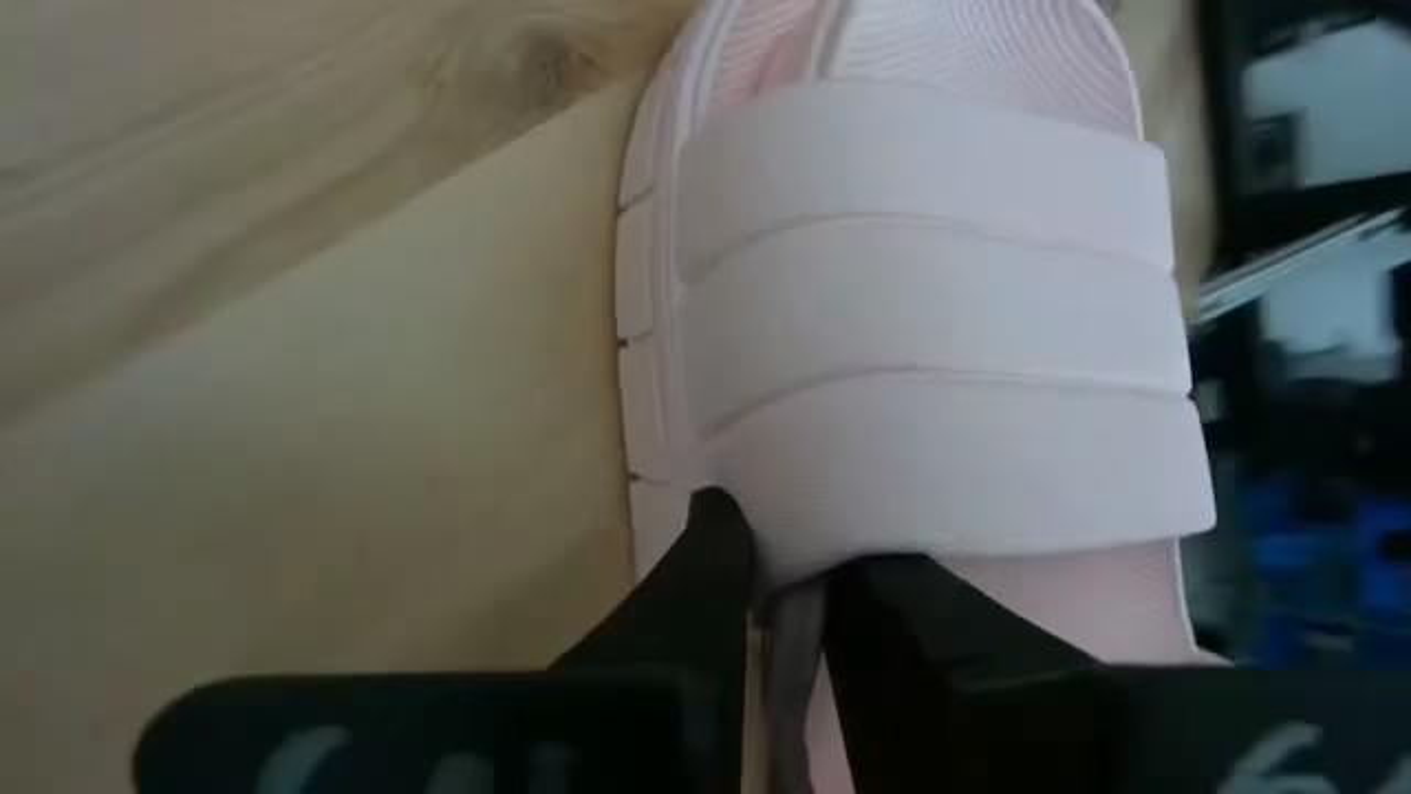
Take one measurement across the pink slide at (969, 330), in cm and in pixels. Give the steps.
Actual size ≈ 9.8 cm
Endpoints: (618, 330), (1182, 330)
Apparent size = 1182 - 618 = 564 px
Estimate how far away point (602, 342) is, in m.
0.131
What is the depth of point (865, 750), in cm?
8.0
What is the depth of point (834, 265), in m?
0.104
